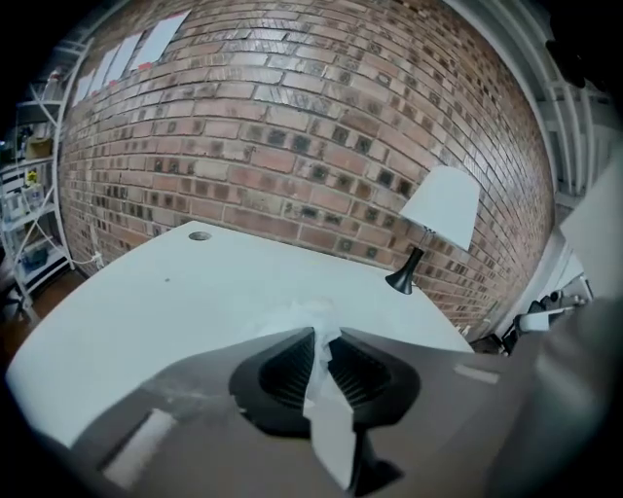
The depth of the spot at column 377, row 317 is 27 centimeters.
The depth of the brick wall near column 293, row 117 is 31 centimeters.
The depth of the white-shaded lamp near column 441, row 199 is 27 centimeters.
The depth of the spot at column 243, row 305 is 20 centimeters.
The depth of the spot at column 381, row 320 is 27 centimeters.
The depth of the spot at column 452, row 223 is 26 centimeters.
